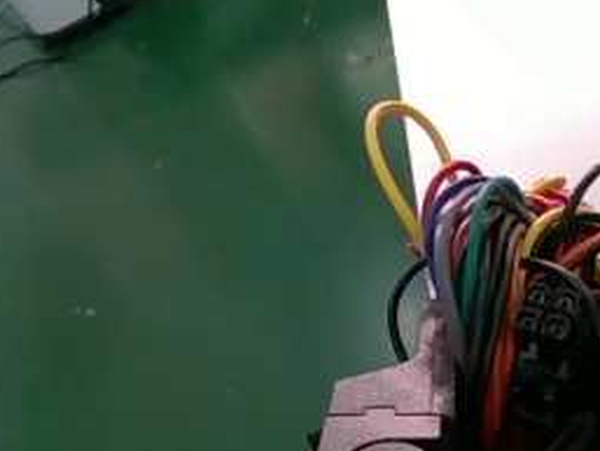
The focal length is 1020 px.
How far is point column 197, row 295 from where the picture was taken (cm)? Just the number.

184.7

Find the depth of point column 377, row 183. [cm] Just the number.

185.9

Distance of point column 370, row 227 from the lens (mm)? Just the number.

1782

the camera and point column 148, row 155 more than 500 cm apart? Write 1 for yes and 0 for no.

0

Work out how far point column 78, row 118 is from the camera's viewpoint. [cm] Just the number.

242.5

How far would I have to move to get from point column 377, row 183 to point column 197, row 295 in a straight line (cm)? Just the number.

37.7

